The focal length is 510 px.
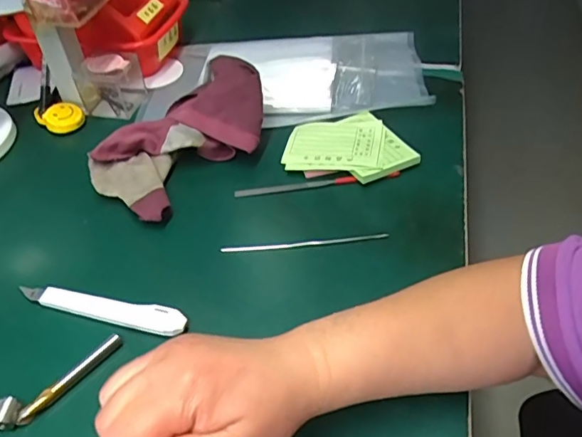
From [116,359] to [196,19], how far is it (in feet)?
2.19

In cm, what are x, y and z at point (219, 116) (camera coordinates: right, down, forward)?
(-7.3, -10.4, 52.4)

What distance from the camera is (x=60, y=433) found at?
0.35 meters

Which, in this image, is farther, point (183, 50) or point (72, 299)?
point (183, 50)

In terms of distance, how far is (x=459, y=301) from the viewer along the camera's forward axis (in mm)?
323

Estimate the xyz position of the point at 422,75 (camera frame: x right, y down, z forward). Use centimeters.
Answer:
(16.1, -17.6, 63.0)

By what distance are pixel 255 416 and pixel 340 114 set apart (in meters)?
0.39

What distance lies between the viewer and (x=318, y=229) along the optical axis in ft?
1.52

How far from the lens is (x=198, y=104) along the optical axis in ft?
1.74

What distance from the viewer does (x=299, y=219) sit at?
1.554 ft

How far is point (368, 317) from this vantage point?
1.014 ft

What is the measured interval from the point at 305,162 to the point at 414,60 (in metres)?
0.25

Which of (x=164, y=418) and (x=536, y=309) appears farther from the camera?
(x=536, y=309)

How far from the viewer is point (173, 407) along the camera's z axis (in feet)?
0.77

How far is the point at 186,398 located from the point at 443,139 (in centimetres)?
38.8

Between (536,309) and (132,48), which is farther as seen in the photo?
(132,48)

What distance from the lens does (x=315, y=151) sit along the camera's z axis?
0.52 m

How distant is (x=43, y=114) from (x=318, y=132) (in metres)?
0.32

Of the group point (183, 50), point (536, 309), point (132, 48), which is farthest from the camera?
point (183, 50)

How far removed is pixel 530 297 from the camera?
0.33m

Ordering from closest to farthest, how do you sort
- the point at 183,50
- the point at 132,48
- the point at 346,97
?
the point at 346,97
the point at 132,48
the point at 183,50

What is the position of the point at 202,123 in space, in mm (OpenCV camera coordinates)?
(-90, -97, 525)

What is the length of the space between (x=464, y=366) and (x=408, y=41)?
497 mm
